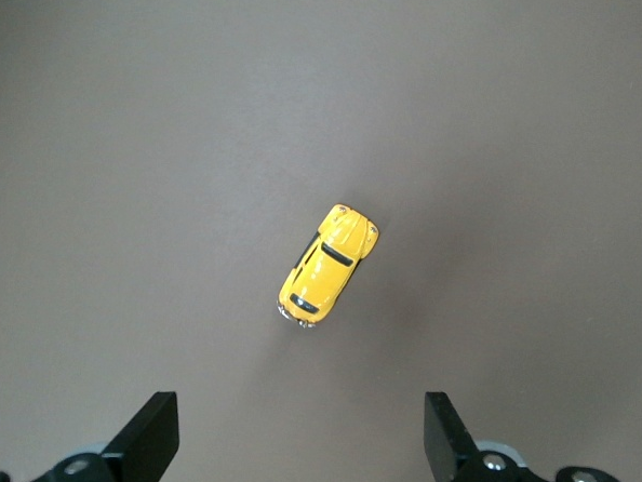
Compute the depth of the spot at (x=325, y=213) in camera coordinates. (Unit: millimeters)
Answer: Depth: 366 mm.
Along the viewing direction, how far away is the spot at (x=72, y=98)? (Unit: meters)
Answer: It's 0.356 m away.
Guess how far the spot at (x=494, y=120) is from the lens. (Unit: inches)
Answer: I'd estimate 13.9 in.
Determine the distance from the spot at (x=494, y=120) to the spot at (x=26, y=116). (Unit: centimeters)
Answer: It comes to 39.9 cm.
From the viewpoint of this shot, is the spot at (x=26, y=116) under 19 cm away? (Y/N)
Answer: N
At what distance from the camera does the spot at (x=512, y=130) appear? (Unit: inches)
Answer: It's 13.9 in away.
